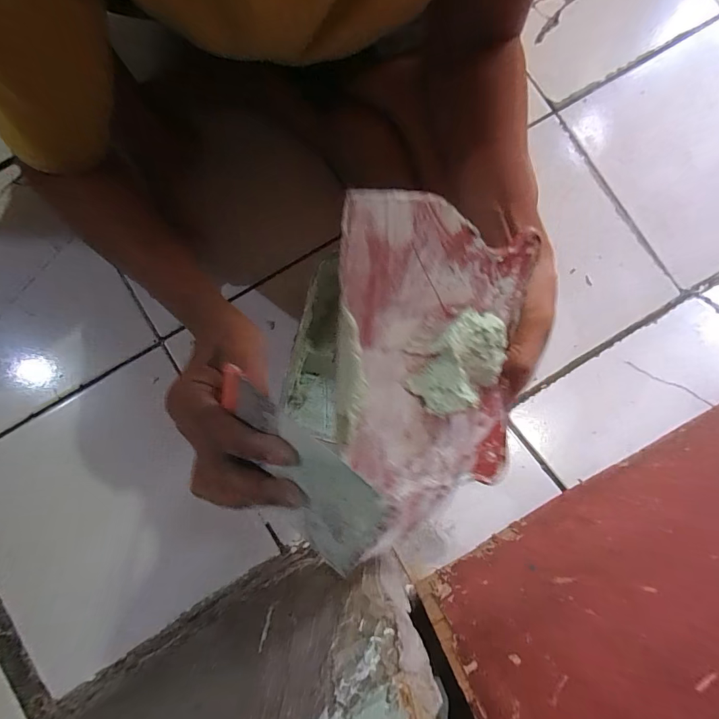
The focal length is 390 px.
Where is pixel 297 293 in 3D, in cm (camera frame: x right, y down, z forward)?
(-8.0, -8.3, 49.9)

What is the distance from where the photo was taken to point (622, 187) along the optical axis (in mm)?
542

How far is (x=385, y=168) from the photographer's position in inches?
16.81

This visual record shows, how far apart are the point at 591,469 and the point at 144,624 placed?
1.747 ft

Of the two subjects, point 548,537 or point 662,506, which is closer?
point 662,506

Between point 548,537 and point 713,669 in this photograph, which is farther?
point 548,537

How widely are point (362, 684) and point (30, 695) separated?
1.546 feet

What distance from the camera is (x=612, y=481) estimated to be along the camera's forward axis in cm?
37.7

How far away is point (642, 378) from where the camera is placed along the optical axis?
0.474 m

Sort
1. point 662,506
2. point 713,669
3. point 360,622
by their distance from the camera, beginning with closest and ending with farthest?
point 713,669, point 360,622, point 662,506

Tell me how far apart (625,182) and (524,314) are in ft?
1.413

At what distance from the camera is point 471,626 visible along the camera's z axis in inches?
11.22

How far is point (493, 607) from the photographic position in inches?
11.51

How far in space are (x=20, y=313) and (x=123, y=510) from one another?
10.79 inches

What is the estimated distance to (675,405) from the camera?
450mm

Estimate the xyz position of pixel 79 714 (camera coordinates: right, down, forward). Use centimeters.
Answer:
(-28.9, 36.7, 38.6)

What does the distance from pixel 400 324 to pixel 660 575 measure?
227mm

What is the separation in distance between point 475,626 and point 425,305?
24.0 centimetres

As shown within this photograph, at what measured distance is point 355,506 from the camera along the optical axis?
17.0 centimetres

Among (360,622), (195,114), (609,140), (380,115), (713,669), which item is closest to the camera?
(713,669)

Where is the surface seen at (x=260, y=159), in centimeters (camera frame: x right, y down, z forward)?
(-12.4, -24.9, 49.2)

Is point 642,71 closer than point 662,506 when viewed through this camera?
No

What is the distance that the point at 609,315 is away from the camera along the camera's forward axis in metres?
0.513
